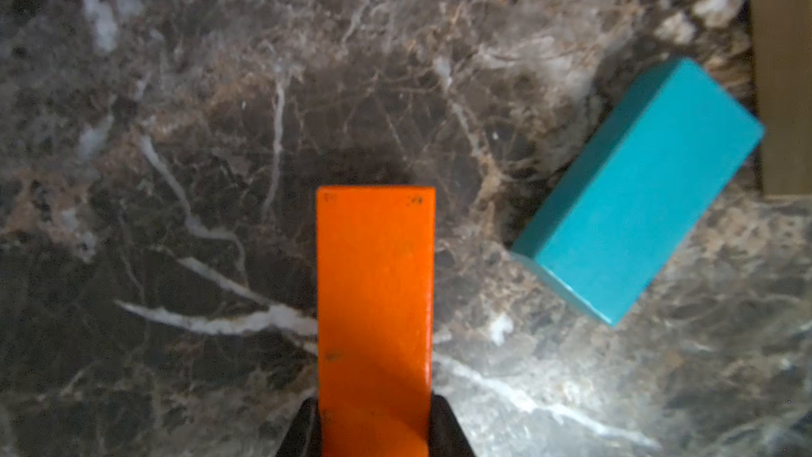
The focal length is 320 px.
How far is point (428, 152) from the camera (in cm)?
9.5
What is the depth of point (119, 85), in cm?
9.3
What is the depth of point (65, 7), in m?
0.09
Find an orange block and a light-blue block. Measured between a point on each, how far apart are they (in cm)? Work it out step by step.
Orange block: pixel (376, 224), depth ~ 7.9 cm
Light-blue block: pixel (668, 148), depth ~ 8.3 cm
Offset in the image plane ~ 7.7 cm
Depth offset = 8.3 - 7.9 = 0.4 cm
Straight-line distance = sqrt(offset in the image plane**2 + depth offset**2) = sqrt(7.7**2 + 0.4**2) = 7.7 cm
